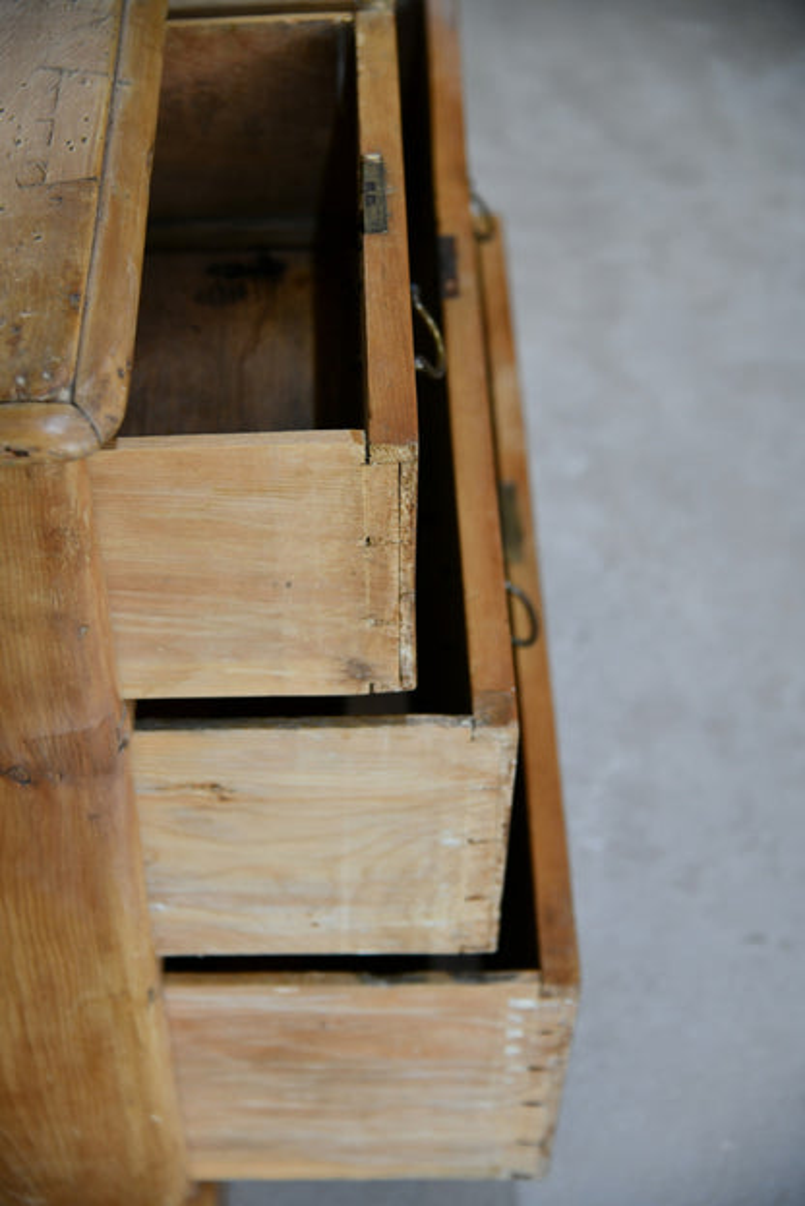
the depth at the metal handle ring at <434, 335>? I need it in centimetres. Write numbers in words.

One hundred seventeen centimetres

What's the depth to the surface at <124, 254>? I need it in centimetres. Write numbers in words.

Ninety-seven centimetres

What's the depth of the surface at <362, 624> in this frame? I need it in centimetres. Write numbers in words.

One hundred three centimetres

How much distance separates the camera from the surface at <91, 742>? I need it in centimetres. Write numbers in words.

One hundred one centimetres

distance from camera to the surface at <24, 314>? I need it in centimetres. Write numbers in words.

Ninety-three centimetres

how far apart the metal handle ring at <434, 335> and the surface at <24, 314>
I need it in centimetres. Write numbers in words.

Thirty-one centimetres

